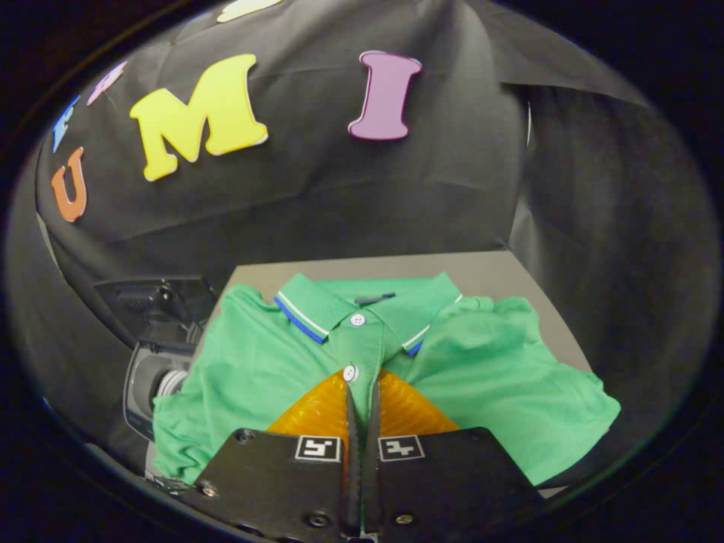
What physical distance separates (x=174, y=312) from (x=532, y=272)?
0.829m

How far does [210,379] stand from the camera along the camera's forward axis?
135 mm

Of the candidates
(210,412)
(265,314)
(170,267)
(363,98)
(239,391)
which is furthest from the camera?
(170,267)

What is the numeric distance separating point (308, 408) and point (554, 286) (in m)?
0.639

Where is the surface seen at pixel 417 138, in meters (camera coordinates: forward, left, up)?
(0.473, -0.127, 0.355)

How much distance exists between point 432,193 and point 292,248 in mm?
408

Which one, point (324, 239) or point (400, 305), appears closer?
point (400, 305)

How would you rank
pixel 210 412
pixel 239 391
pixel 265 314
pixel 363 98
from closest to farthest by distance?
pixel 210 412 < pixel 239 391 < pixel 265 314 < pixel 363 98

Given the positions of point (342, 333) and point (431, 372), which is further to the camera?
point (342, 333)

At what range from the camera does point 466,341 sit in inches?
5.12

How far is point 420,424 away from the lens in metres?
0.077

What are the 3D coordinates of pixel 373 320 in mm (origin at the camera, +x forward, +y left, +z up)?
(167, -8, -40)

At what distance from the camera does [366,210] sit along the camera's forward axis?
604 millimetres

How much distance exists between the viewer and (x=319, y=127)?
0.435 m

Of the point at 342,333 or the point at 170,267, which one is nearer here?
the point at 342,333

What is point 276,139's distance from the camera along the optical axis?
43.8cm

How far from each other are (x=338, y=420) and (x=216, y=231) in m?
0.658

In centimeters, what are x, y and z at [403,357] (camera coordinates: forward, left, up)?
(14.7, -2.7, -6.4)

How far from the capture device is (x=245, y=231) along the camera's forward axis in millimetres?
594

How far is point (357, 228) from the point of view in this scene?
639mm

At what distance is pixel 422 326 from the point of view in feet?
0.522

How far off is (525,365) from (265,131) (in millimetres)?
608

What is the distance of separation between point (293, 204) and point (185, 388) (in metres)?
0.526
